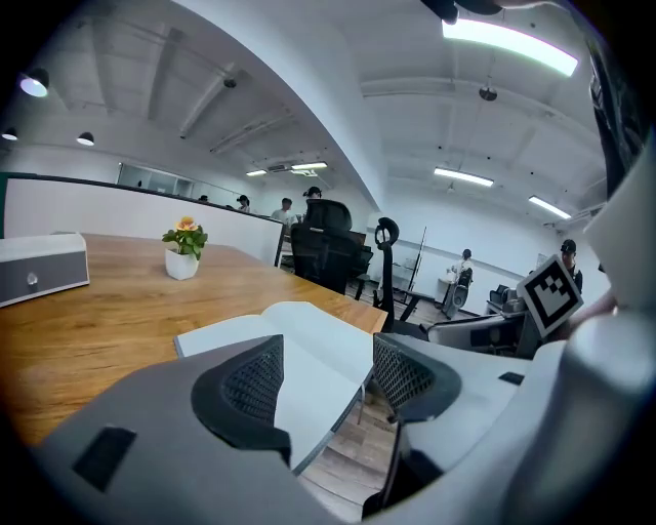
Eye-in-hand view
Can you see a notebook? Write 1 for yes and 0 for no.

1

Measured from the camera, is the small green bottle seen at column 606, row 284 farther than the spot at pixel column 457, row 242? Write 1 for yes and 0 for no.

I don't see a small green bottle.

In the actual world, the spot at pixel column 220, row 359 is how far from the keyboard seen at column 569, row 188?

This image doesn't seem to have a keyboard in it.

